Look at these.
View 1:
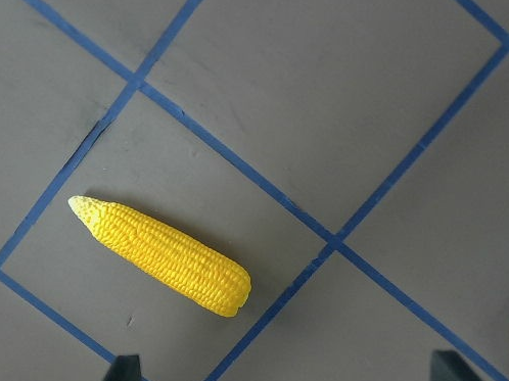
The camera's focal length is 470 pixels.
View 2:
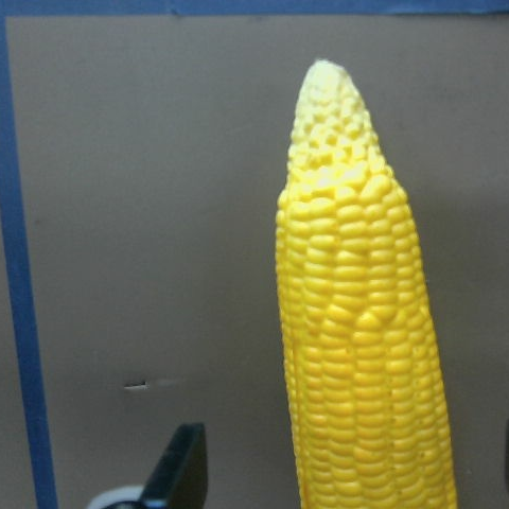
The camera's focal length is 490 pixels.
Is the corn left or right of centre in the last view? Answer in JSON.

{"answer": "right"}

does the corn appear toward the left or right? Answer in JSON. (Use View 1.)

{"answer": "left"}

